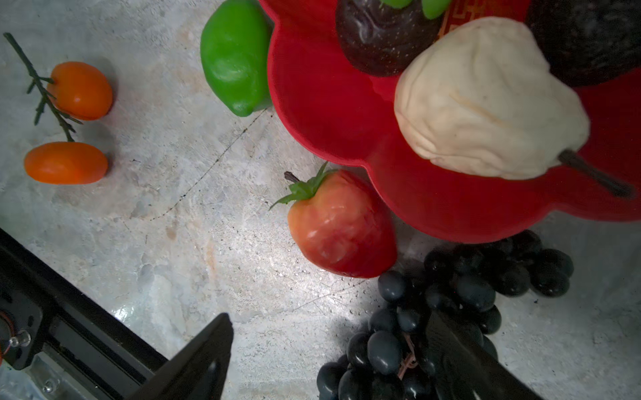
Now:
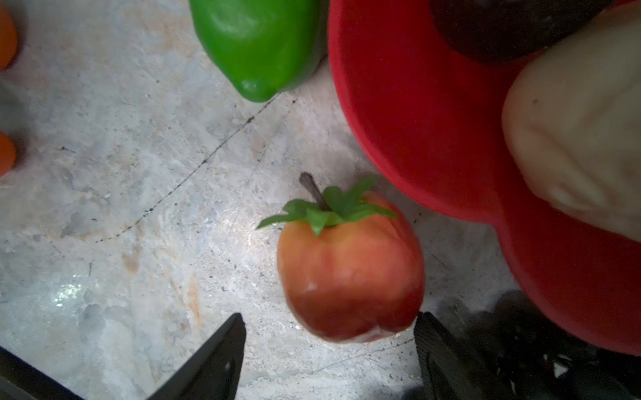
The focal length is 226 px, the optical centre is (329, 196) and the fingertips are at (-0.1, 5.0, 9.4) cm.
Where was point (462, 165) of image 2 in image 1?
[358, 139]
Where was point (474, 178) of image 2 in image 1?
[364, 146]
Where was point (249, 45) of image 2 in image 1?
[233, 84]
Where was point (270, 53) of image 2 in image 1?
[245, 86]
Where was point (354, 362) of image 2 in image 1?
[322, 301]
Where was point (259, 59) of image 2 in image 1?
[239, 90]
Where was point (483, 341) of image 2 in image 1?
[413, 274]
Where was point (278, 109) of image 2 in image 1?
[262, 121]
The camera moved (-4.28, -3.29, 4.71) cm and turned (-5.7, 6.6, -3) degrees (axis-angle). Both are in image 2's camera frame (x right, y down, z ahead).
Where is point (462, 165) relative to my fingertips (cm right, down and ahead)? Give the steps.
In image 1: (358, 139)
Lens distortion: small
Without the rotation = (358, 139) rotated by (5.7, -6.6, 3) degrees = (336, 116)
Disparity in x = 336 - 462 = -126 px
Pixels from centre = 336 - 329 = 7 px
Depth = (focal length * move right - pixels from centre * move ahead) / disparity = (226 * (-4.28) - 7 * 4.71) / (-126) = (-967.28 - 32.97) / (-126) = -1000.25 / (-126) = 7.9 cm
Right of the camera = (x - centre x) * depth / focal length = (462 - 329) * 7.9 / 226 = 4.6 cm
Down from the camera = (y - centre y) * depth / focal length = (165 - 196) * 7.9 / 226 = -1.1 cm
Offset = (right, down, depth) - fingertips = (4.6, -1.1, 7.9) - (-0.1, 5.0, 9.4) = (4.7, -6.1, -1.5) cm
Between the fingers? no
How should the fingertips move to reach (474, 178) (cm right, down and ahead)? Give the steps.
In image 1: (364, 146)
Lens distortion: small
Without the rotation = (364, 146) rotated by (5.7, -6.6, 3) degrees = (341, 124)
Disparity in x = 341 - 474 = -133 px
Pixels from centre = 341 - 329 = 12 px
Depth = (focal length * move right - pixels from centre * move ahead) / disparity = (226 * (-4.28) - 12 * 4.71) / (-133) = (-967.28 - 56.52) / (-133) = -1023.8 / (-133) = 7.7 cm
Right of the camera = (x - centre x) * depth / focal length = (474 - 329) * 7.7 / 226 = 4.9 cm
Down from the camera = (y - centre y) * depth / focal length = (178 - 196) * 7.7 / 226 = -0.6 cm
Offset = (right, down, depth) - fingertips = (4.9, -0.6, 7.7) - (-0.1, 5.0, 9.4) = (5.0, -5.6, -1.7) cm
Between the fingers? no
